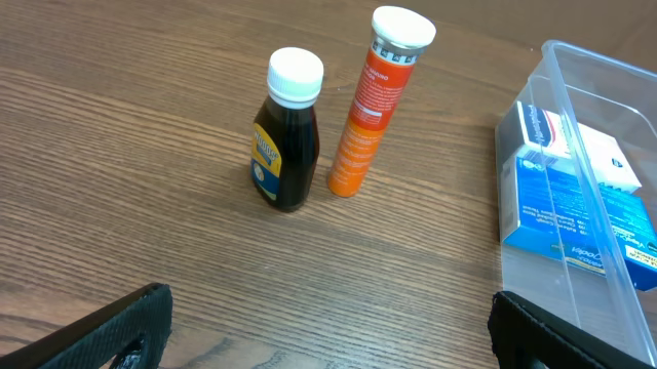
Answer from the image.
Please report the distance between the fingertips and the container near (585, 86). Approximately 366 mm.
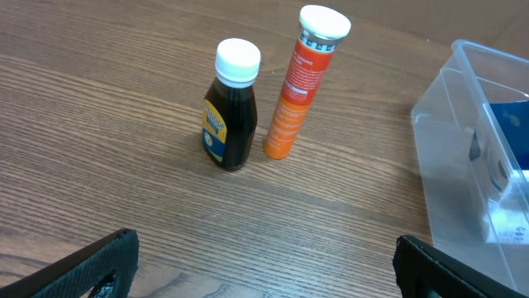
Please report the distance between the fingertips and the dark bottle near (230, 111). Approximately 123 mm.
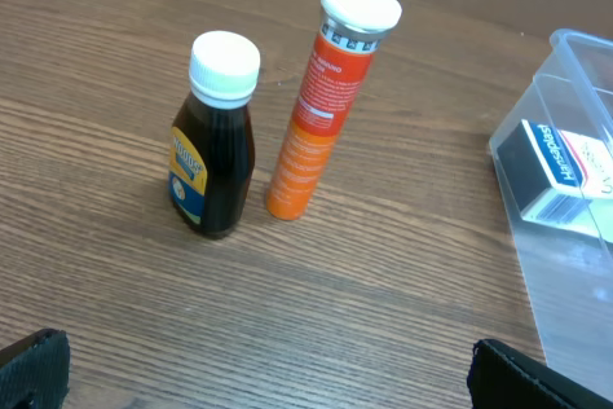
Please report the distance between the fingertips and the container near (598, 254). Approximately 218 mm.
